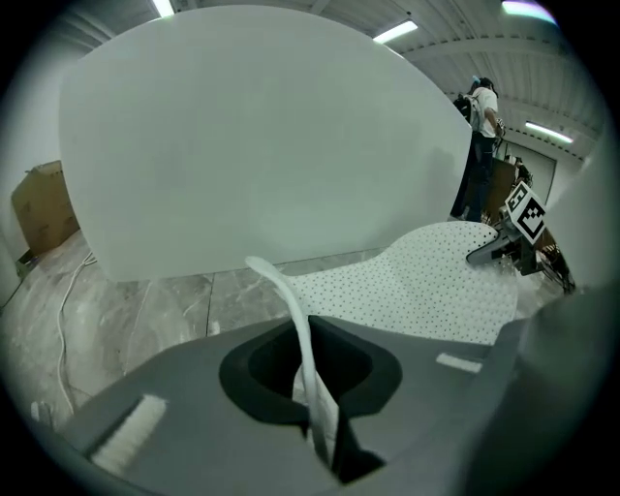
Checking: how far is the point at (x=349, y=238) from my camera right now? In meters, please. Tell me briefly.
The point at (x=349, y=238) is at a depth of 0.45 meters.
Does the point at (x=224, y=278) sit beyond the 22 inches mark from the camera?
No
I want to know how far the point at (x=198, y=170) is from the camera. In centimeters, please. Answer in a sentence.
Seen from the camera, the point at (x=198, y=170) lies at a depth of 22 centimeters.
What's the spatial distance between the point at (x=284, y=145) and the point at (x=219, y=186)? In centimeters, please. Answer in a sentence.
The direct distance between the point at (x=284, y=145) and the point at (x=219, y=186) works out to 15 centimeters.
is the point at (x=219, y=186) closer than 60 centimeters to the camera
Yes
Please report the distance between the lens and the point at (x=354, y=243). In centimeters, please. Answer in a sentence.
The estimated depth of the point at (x=354, y=243) from the camera is 46 centimeters.
